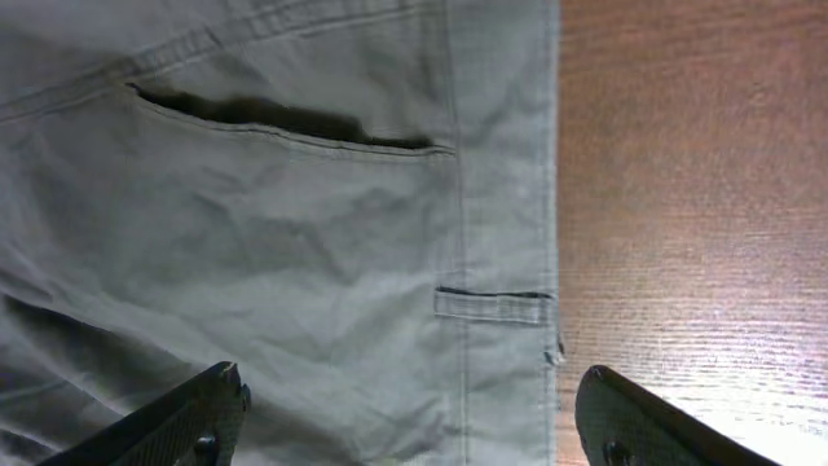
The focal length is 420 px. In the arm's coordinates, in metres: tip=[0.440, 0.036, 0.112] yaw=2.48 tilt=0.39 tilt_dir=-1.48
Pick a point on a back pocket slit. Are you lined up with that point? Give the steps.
Back pocket slit: at (278, 123)
Going straight down, the gripper lands at: (477, 267)
Error right in the picture: about -0.109 m
Error up in the picture: about 0.073 m
Picture right, in the arm's axes = (cos(yaw), sin(yaw)) = (cos(2.48), sin(2.48)) = (-0.789, 0.614)
Picture up, in the arm's axes = (-sin(yaw), cos(yaw)) = (-0.614, -0.789)
Move = error right * picture right + error up * picture up = -0.109 * (-0.789, 0.614) + 0.073 * (-0.614, -0.789) = (0.041, -0.125) m
Target = tip + move = (0.440, 0.036) + (0.041, -0.125) = (0.481, -0.089) m
Length of the move = sqrt(0.041^2 + (-0.125)^2) = 0.132 m
Lined up (within 0.02 m)? 0.132 >= 0.02, so no
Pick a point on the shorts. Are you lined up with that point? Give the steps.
Shorts: at (260, 260)
Going straight down, the gripper lands at: (477, 267)
Error right in the picture: about -0.127 m
Error up in the picture: about -0.005 m
Picture right, in the arm's axes = (cos(yaw), sin(yaw)) = (cos(2.48), sin(2.48)) = (-0.789, 0.614)
Picture up, in the arm's axes = (-sin(yaw), cos(yaw)) = (-0.614, -0.789)
Move = error right * picture right + error up * picture up = -0.127 * (-0.789, 0.614) + (-0.005) * (-0.614, -0.789) = (0.103, -0.074) m
Target = tip + move = (0.440, 0.036) + (0.103, -0.074) = (0.543, -0.038) m
Length of the move = sqrt(0.103^2 + (-0.074)^2) = 0.127 m
Lined up (within 0.02 m)? 0.127 >= 0.02, so no
